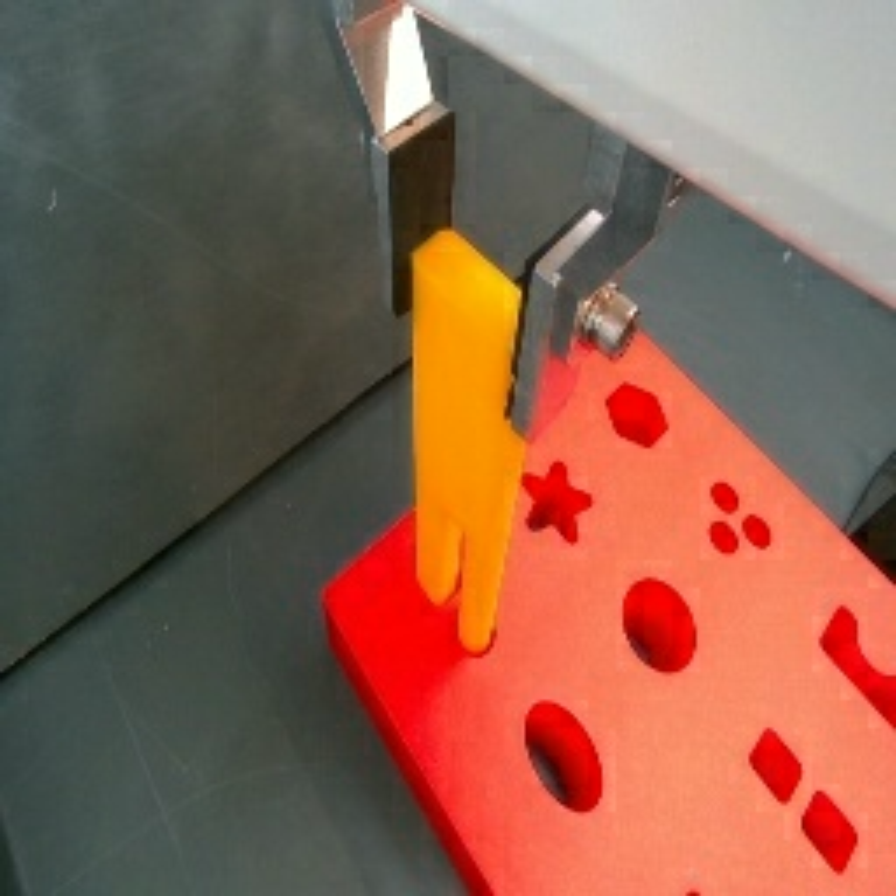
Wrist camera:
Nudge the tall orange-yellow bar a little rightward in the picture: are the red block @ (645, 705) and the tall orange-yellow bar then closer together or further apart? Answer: Closer together
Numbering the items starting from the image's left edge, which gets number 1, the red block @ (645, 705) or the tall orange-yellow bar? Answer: The tall orange-yellow bar
